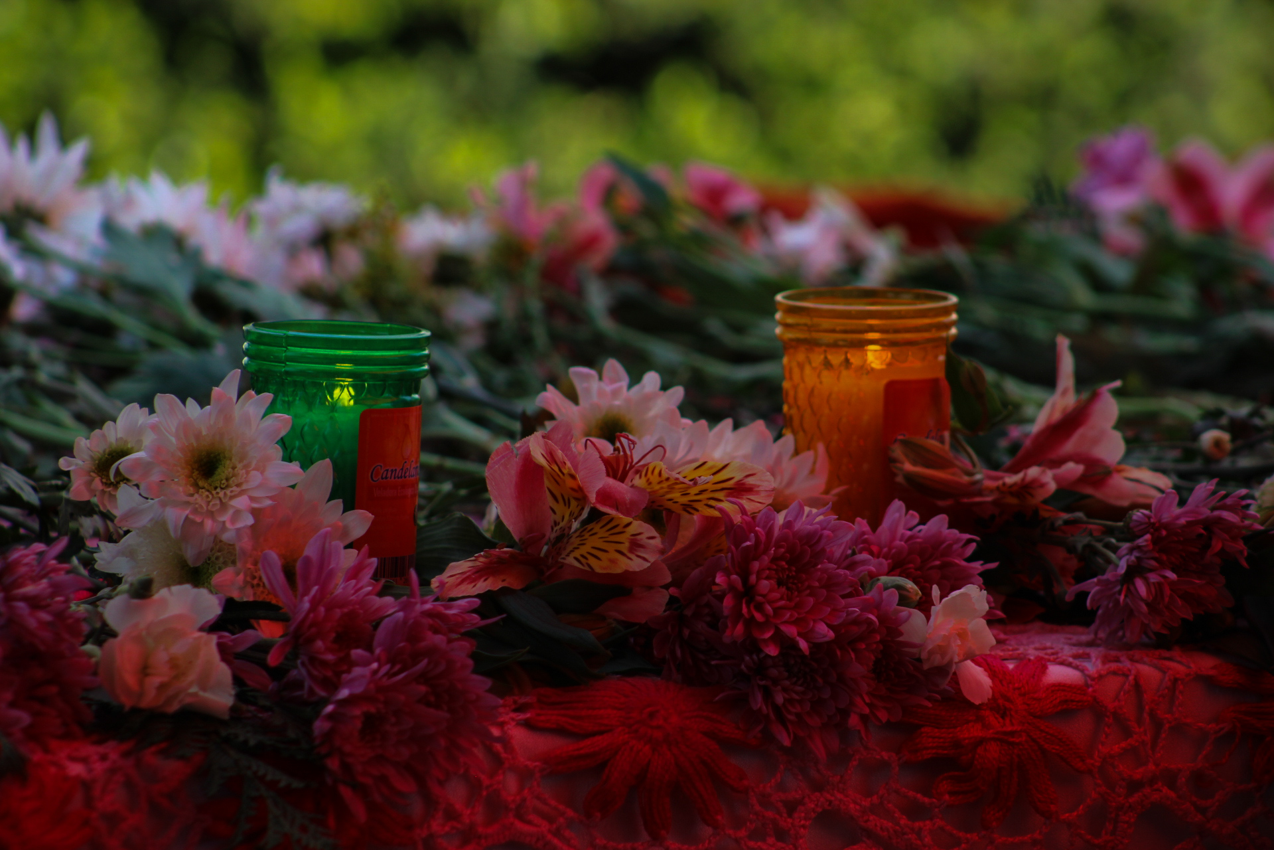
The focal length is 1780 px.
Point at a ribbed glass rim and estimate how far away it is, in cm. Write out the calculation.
Location: (336, 334)
Edge pixels: (243, 331), (428, 338)
Span in the image = √((428 − 243)² + (338 − 331)²) = 185 px
Actual span ≈ 5.5 cm
Distance = focal length × actual span / span in the image = 1780 × 5.5 / 185 = 52.9 cm
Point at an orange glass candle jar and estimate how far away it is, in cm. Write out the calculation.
Location: (864, 381)
Edge pixels: (856, 516), (869, 289)
Span in the image = √((869 − 856)² + (516 − 289)²) = 227 px
Actual span ≈ 7.5 cm
Distance = focal length × actual span / span in the image = 1780 × 7.5 / 227 = 58.8 cm
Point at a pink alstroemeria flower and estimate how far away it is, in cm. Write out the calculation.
Location: (1041, 457)
Edge pixels: (898, 478), (1163, 475)
Span in the image = √((1163 − 898)² + (478 − 475)²) = 265 px
Actual span ≈ 8.8 cm
Distance = focal length × actual span / span in the image = 1780 × 8.8 / 265 = 59.1 cm
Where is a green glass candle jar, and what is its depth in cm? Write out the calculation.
Location: (350, 417)
Edge pixels: (307, 320), (414, 565)
Span in the image = √((414 − 307)² + (565 − 320)²) = 267 px
Actual span ≈ 7.9 cm
Distance = focal length × actual span / span in the image = 1780 × 7.9 / 267 = 52.7 cm
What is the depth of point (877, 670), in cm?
52.2
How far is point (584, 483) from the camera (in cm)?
50.6
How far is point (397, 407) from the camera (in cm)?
52.6
